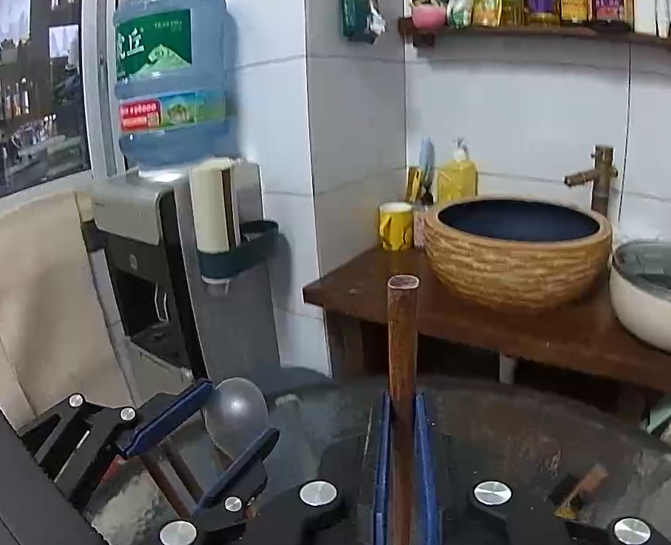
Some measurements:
[INFO] the woven basin at column 517, row 248 range from camera: 70.9 cm
[INFO] the wooden counter at column 547, row 327 depth: 73.2 cm
[INFO] the spot at column 441, row 362 z distance from camera: 110.4 cm
[INFO] the spot at column 481, row 343 depth: 76.2 cm
[INFO] the spot at column 569, row 27 depth: 79.2 cm
[INFO] distance camera to the spot at column 366, row 300: 91.3 cm
[INFO] distance from camera to the spot at column 445, row 307: 84.6 cm
